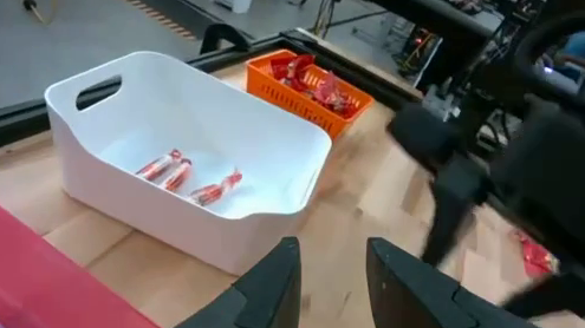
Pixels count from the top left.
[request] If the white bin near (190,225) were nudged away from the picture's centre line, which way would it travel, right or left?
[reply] Left
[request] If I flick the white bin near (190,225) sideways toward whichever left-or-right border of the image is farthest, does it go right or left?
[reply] Right
